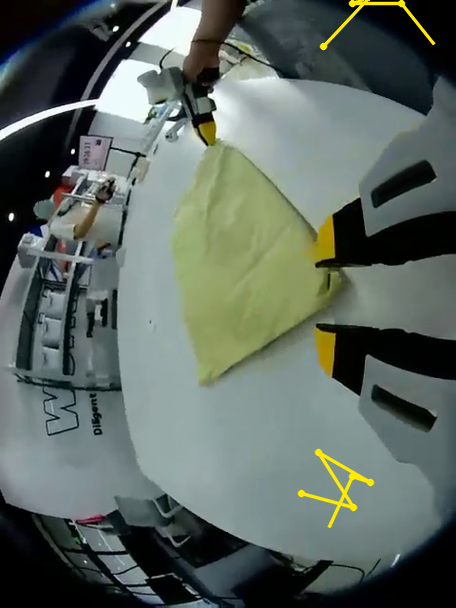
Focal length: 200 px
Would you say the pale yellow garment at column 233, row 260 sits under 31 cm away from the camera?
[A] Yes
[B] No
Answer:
A
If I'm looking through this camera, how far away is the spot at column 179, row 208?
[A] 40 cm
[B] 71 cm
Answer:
A
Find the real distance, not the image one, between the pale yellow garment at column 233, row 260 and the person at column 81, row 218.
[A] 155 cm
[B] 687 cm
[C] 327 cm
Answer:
A
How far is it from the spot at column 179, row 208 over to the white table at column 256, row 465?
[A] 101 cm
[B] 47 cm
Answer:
B
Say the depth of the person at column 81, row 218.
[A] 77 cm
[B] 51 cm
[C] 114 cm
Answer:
C
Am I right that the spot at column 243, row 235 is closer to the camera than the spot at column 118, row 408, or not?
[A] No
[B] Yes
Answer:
B
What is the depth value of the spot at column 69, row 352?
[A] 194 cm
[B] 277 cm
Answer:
A
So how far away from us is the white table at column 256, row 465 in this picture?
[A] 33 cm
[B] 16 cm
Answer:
B
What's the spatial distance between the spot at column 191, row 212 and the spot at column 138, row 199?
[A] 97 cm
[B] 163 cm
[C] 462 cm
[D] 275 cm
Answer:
A
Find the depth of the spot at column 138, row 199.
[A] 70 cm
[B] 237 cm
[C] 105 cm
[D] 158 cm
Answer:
C
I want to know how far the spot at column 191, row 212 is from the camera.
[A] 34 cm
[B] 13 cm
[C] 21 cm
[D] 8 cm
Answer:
A
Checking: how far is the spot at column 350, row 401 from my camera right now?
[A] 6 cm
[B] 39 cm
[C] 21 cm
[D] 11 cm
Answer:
D
